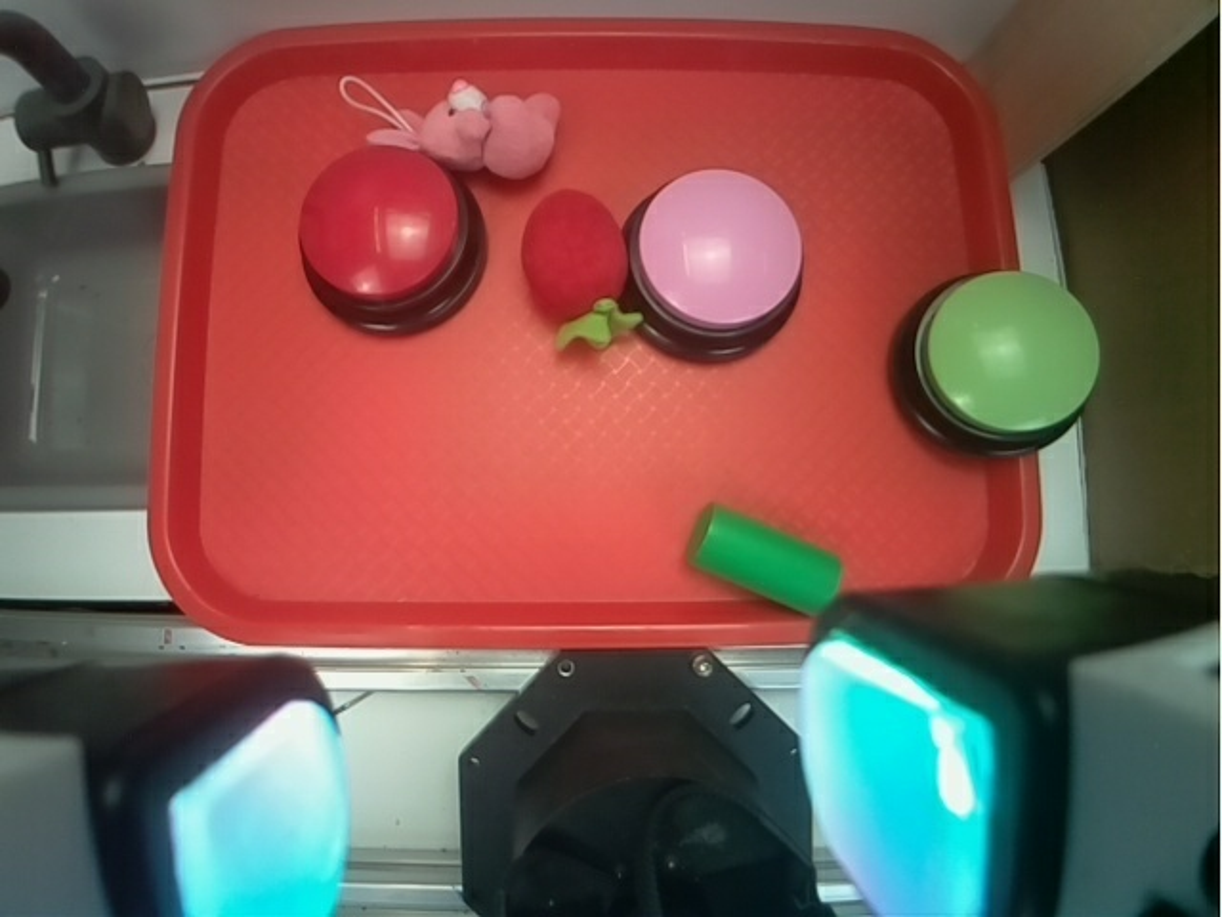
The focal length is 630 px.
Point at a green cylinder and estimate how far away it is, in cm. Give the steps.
Pixel: (766, 558)
Edges: (754, 592), (779, 532)
Span in pixels = sqrt((779 - 754)^2 + (592 - 532)^2) = 65 px
Physical span ≈ 2.8 cm
Depth = focal length * physical span / span in pixels = 630 * 2.8 / 65 = 27.1 cm
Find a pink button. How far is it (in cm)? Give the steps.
Pixel: (718, 258)
Edges: (640, 218), (797, 284)
Span in pixels = sqrt((797 - 640)^2 + (284 - 218)^2) = 170 px
Physical span ≈ 7.5 cm
Depth = focal length * physical span / span in pixels = 630 * 7.5 / 170 = 27.8 cm
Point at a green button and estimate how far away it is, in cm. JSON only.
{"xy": [1007, 358], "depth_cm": 26.0}
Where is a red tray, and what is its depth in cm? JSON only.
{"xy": [478, 554], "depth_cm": 29.6}
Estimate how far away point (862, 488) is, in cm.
30.0
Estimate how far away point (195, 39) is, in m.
0.31
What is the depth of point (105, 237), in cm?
30.7
